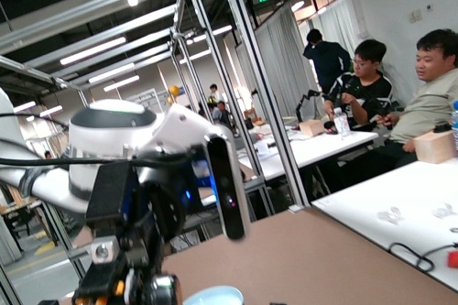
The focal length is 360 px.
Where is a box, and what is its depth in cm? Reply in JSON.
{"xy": [436, 147], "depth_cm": 131.2}
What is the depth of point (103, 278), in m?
0.282
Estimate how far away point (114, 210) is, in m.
0.306
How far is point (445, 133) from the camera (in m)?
1.313
